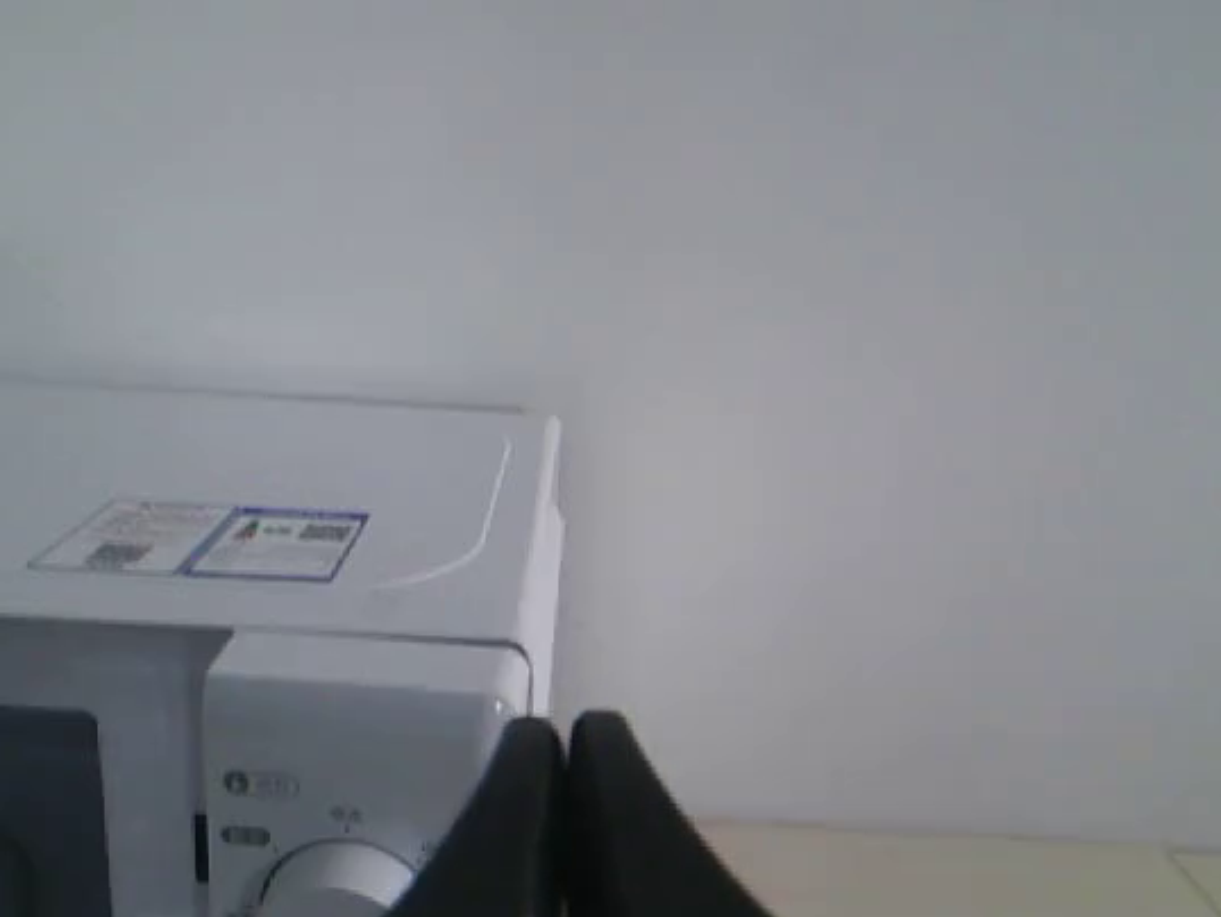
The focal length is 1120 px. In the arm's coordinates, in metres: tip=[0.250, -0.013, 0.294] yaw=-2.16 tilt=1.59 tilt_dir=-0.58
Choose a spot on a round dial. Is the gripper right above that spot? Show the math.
Round dial: pixel (337, 881)
Going straight down, the gripper lands: below the image
Offset right in the image ~ -0.050 m
Offset up in the image ~ 0.132 m
Image right, in the arm's axes = (cos(yaw), sin(yaw)) = (cos(-2.16), sin(-2.16)) = (-0.556, -0.831)
Image up, in the arm's axes = (-sin(yaw), cos(yaw)) = (0.831, -0.556)
Move = offset right * image right + offset up * image up = -0.050 * (-0.556, -0.831) + 0.132 * (0.831, -0.556) = (0.137, -0.032) m
Goal = tip + move = (0.250, -0.013) + (0.137, -0.032) = (0.387, -0.045) m
Length of the move = sqrt(0.137**2 + (-0.032)**2) = 0.141 m
Lined up (within 0.02 m)? 0.141 >= 0.02, so no
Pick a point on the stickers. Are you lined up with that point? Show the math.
Stickers: pixel (221, 545)
Going straight down, the gripper lands: below the image
Offset right in the image ~ -0.106 m
Offset up in the image ~ 0.234 m
Image right, in the arm's axes = (cos(yaw), sin(yaw)) = (cos(-2.16), sin(-2.16)) = (-0.556, -0.831)
Image up, in the arm's axes = (-sin(yaw), cos(yaw)) = (0.831, -0.556)
Move = offset right * image right + offset up * image up = -0.106 * (-0.556, -0.831) + 0.234 * (0.831, -0.556) = (0.253, -0.042) m
Goal = tip + move = (0.250, -0.013) + (0.253, -0.042) = (0.503, -0.055) m
Length of the move = sqrt(0.253**2 + (-0.042)**2) = 0.256 m
Lined up (within 0.02 m)? 0.256 >= 0.02, so no
